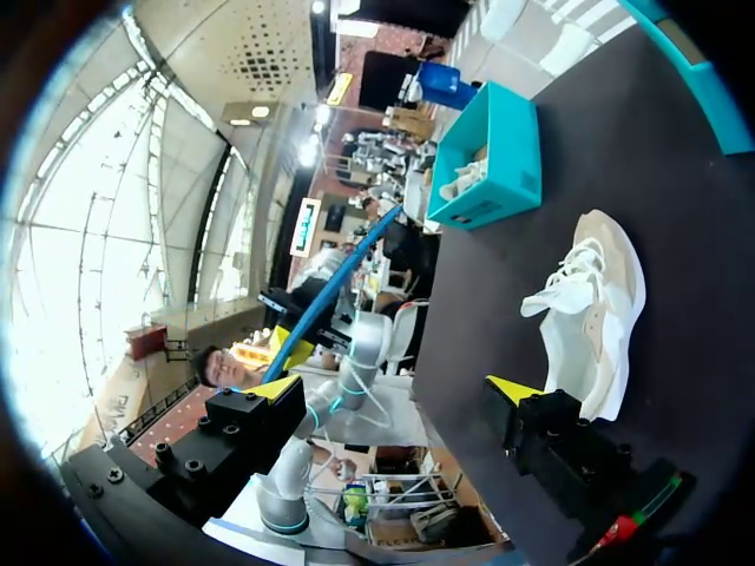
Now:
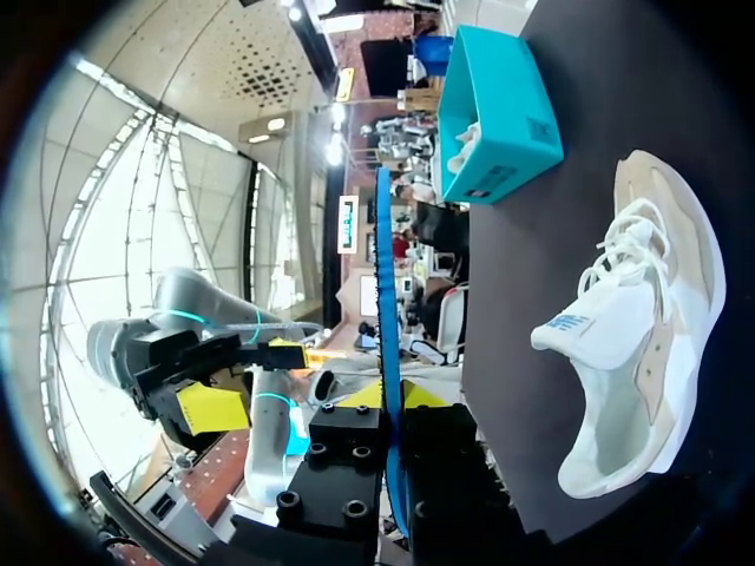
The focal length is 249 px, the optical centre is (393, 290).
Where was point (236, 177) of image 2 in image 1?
[208, 156]
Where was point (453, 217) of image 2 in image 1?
[417, 238]
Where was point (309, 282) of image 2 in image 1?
[255, 278]
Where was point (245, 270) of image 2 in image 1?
[196, 254]
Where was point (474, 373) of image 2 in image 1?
[428, 376]
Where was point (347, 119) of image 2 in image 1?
[329, 123]
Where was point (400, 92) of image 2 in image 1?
[389, 108]
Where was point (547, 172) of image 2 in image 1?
[524, 213]
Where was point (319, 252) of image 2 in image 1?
[270, 250]
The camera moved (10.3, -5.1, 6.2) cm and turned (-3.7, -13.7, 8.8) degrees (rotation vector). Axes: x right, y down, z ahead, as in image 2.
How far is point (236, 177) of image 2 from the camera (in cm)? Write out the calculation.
Match in image 1: (208, 156)
Lens distortion: too large to triangulate
Depth ≈ 492.7 cm
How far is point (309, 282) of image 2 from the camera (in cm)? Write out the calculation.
Match in image 1: (255, 278)
Lens distortion: too large to triangulate
Depth ≈ 728.0 cm
